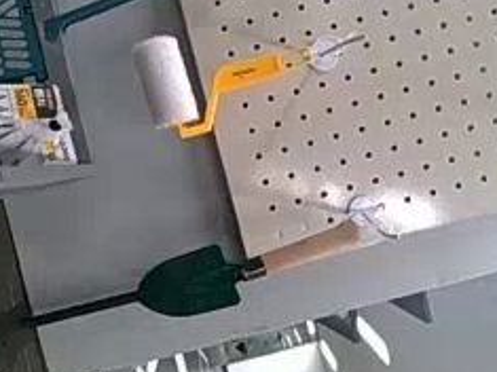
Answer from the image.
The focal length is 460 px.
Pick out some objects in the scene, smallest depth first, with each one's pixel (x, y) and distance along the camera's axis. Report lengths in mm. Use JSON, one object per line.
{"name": "yellow paint roller", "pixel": [159, 60], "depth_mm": 404}
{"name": "white hook", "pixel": [324, 56], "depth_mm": 497}
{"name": "white hook", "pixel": [360, 208], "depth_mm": 499}

